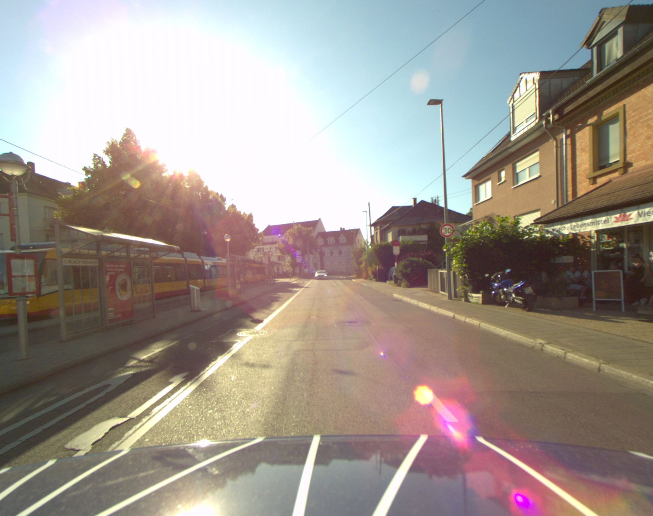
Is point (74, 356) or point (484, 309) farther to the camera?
point (484, 309)

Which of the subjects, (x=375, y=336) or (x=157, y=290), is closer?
(x=375, y=336)

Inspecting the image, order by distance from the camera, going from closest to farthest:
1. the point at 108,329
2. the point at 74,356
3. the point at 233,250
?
the point at 74,356
the point at 108,329
the point at 233,250

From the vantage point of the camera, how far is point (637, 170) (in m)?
10.5

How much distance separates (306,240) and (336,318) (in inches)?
2395

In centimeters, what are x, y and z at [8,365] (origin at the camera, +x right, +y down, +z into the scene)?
(-597, 202, 562)

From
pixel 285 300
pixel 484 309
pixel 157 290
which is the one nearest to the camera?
pixel 484 309

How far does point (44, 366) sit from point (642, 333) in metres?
12.0

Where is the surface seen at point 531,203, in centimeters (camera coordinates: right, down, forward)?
(984, -254, 1574)

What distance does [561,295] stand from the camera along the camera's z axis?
10108mm

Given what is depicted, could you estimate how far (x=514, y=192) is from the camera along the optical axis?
17.1m

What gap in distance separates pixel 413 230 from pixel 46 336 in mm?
39315

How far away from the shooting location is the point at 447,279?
1634 centimetres

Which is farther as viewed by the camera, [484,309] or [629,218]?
[484,309]

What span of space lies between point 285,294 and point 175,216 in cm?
1468

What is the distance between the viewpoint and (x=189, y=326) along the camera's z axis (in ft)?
33.4

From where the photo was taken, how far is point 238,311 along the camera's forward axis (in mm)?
13919

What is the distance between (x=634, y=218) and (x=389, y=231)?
37681 millimetres

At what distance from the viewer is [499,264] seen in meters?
12.8

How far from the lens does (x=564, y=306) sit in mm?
9772

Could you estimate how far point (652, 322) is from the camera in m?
7.74

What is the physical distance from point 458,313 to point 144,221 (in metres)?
23.9

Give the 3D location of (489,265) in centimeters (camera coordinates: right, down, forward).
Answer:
(655, 35, 1300)
